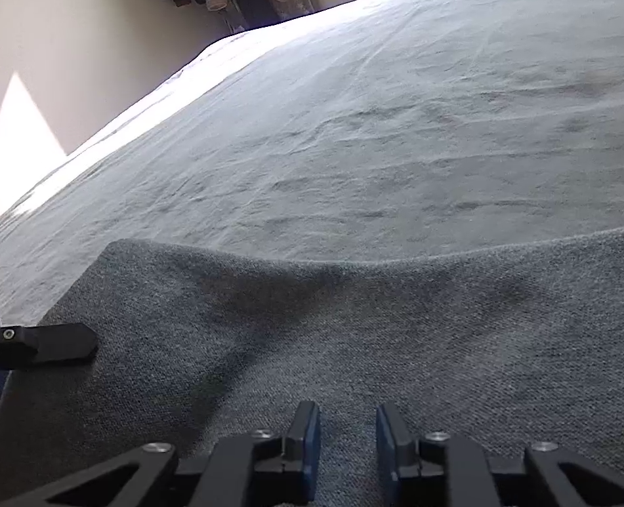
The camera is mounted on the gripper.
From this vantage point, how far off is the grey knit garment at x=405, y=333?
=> 16.7 cm
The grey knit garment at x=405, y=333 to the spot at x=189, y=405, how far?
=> 8.1 cm
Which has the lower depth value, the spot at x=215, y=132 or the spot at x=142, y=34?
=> The spot at x=215, y=132
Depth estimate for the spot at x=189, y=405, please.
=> 16.4 cm
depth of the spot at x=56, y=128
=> 182.7 cm
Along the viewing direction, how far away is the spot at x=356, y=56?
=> 70.6 cm
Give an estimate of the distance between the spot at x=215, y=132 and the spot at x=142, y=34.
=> 193.8 cm
